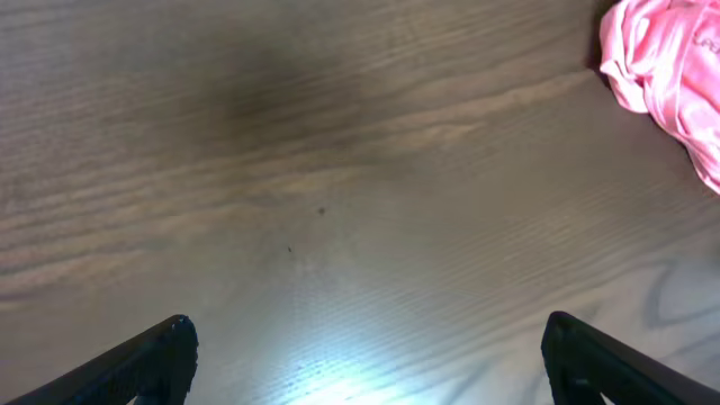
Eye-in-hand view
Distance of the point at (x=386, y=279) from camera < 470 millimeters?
Yes
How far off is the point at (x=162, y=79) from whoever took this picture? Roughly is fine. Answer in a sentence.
The range from the camera to the point at (x=162, y=79) is 280 millimeters.
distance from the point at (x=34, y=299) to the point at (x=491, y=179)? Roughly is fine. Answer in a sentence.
The point at (x=491, y=179) lies at a distance from the point at (x=34, y=299) of about 349 millimeters.
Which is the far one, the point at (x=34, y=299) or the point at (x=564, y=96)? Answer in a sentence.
Of the pair the point at (x=34, y=299) and the point at (x=564, y=96), the one farther out is the point at (x=564, y=96).
